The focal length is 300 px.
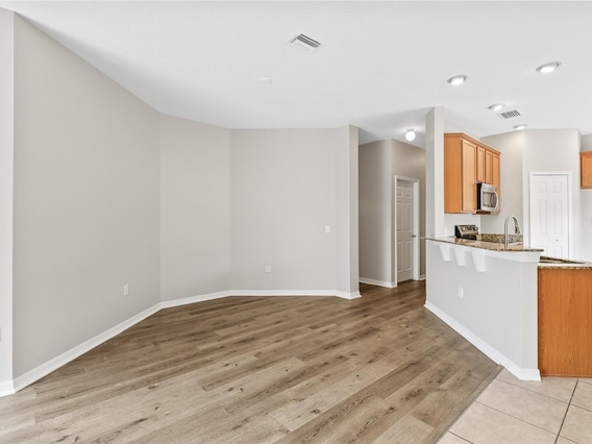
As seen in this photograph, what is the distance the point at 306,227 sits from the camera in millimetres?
5009

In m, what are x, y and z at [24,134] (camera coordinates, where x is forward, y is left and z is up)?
(2.30, 2.10, 0.67)

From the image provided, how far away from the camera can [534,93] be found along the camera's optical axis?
11.6ft

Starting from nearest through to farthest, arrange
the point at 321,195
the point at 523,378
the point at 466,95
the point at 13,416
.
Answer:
1. the point at 13,416
2. the point at 523,378
3. the point at 466,95
4. the point at 321,195

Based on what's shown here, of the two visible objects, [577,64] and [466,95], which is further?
[466,95]

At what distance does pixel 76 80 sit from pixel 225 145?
230 cm

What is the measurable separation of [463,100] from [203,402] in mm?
4215

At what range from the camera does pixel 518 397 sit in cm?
211

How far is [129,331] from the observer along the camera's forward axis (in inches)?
132

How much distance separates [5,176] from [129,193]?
1426 mm

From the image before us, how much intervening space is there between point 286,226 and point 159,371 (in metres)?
2.96

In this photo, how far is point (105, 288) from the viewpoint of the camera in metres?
3.17

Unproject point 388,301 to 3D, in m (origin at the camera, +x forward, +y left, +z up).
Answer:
(4.57, -1.40, -1.21)

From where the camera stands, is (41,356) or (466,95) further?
(466,95)

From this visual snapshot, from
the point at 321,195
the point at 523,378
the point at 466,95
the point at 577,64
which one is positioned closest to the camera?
the point at 523,378

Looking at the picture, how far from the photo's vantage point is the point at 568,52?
8.82ft

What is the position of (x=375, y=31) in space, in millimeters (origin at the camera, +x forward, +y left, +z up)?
(2385, -633, 1513)

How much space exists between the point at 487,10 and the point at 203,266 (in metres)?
4.38

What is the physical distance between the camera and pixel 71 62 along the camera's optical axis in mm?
2719

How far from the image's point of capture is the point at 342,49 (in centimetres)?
263

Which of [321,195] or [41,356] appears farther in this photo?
[321,195]

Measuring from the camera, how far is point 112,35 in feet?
8.04

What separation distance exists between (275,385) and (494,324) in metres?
2.05
